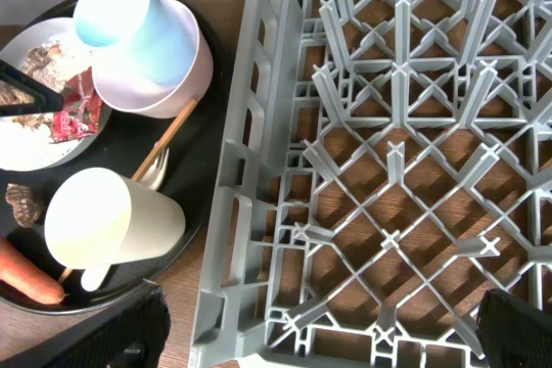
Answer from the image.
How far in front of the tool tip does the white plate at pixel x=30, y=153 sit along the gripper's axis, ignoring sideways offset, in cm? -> About 28.4 cm.
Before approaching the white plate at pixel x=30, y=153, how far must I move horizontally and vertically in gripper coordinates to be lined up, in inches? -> Left: 13.4 in, down: 2.2 in.
